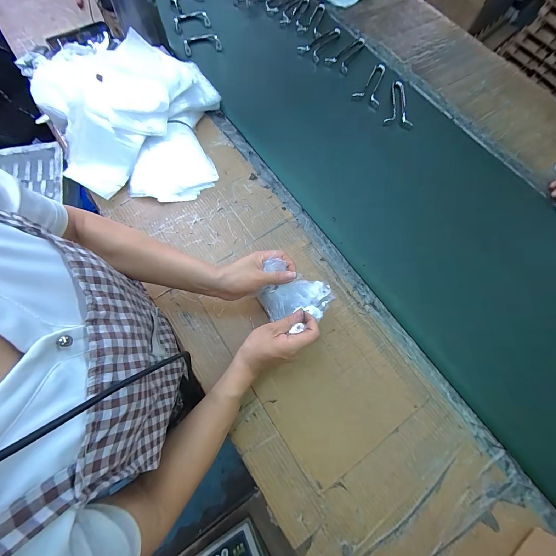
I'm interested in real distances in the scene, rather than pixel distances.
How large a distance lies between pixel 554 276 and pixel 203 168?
80.3 cm

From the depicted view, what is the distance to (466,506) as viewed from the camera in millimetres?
390

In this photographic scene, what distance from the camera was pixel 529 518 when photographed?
387 mm

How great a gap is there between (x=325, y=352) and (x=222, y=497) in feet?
3.034

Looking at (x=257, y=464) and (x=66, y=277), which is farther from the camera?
(x=257, y=464)

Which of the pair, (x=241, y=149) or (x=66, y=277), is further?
(x=241, y=149)

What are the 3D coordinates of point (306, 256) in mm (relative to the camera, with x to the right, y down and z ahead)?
(57, -42, 515)

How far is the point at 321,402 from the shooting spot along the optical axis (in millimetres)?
433

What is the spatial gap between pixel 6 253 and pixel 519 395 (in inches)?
32.91

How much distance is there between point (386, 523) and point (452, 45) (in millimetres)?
1191

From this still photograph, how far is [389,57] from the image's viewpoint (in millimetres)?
730

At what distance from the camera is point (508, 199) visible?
0.615 metres

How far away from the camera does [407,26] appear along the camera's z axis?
0.798 m

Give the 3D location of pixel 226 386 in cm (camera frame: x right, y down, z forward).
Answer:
(-7.4, 15.6, 36.8)

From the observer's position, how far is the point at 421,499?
39.1cm

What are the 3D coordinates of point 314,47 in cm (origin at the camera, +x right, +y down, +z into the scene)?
(10.4, -65.2, 72.4)

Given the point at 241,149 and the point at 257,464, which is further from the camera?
the point at 241,149

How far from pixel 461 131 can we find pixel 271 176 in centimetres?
51.0

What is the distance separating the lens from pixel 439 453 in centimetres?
41.2

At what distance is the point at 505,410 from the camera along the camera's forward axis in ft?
1.751

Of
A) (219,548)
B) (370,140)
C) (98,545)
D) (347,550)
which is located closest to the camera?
(98,545)

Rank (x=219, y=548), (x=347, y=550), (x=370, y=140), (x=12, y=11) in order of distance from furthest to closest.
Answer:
(x=12, y=11) → (x=370, y=140) → (x=219, y=548) → (x=347, y=550)

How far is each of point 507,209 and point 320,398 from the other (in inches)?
24.83
